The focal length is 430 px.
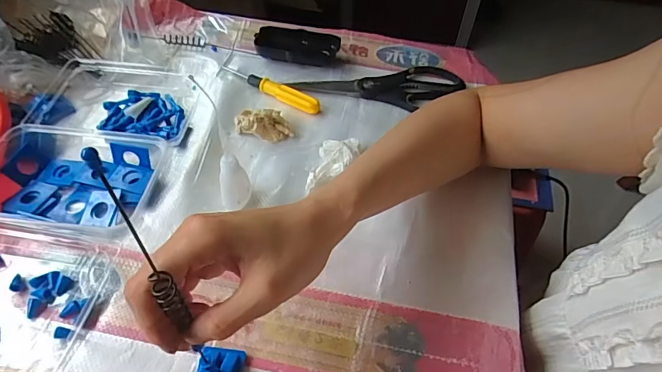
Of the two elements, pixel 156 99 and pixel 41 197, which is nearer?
pixel 41 197

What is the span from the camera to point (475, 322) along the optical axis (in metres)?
0.357

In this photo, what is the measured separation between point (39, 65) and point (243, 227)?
42.5 cm

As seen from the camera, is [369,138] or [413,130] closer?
[413,130]

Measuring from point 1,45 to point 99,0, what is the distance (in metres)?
0.130

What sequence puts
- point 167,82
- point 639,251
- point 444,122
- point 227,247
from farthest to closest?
point 167,82 > point 444,122 > point 639,251 > point 227,247

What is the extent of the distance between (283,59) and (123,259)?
31.7cm

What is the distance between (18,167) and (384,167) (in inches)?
14.51

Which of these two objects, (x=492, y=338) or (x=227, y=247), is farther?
(x=492, y=338)

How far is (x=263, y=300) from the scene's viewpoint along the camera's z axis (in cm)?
24.1

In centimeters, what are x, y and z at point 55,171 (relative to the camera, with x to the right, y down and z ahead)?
(-28.5, -1.5, 44.7)

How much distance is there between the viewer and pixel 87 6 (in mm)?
567

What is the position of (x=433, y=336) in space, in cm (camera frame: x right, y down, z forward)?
(8.3, 12.3, 35.1)

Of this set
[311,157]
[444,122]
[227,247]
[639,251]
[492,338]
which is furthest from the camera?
[311,157]

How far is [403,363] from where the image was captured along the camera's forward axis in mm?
337

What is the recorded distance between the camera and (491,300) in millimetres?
376

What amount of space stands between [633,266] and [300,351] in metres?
0.242

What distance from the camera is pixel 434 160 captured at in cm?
38.0

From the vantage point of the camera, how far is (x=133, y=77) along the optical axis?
0.519 metres

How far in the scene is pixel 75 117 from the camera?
1.658 ft

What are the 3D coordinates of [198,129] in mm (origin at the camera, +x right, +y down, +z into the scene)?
(-153, -65, 497)

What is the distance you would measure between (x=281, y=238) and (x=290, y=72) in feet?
1.200

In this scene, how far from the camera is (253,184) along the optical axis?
0.446 meters
